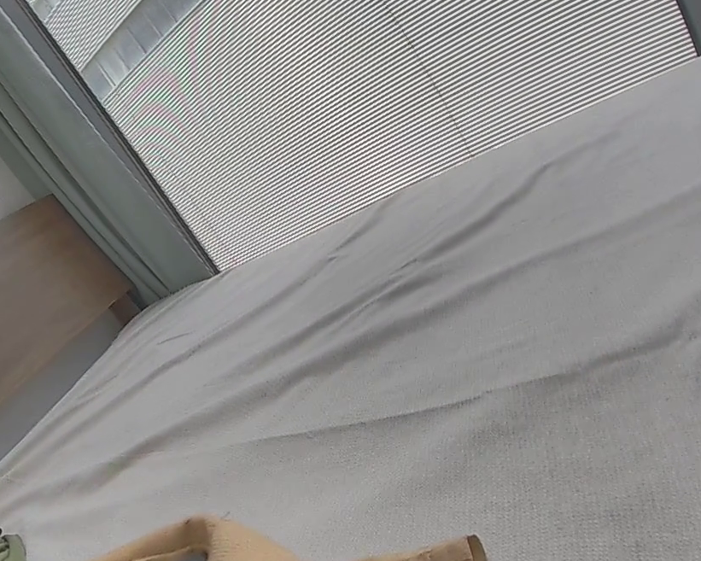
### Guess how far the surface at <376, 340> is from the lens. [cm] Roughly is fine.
~45 cm.

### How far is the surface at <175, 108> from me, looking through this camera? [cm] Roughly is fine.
~109 cm.

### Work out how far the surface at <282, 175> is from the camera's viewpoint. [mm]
~1119 mm.

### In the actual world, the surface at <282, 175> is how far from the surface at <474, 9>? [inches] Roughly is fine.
~23 in.

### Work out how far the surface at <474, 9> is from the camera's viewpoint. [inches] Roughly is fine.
~35 in.

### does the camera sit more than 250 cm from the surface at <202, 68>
Nope.

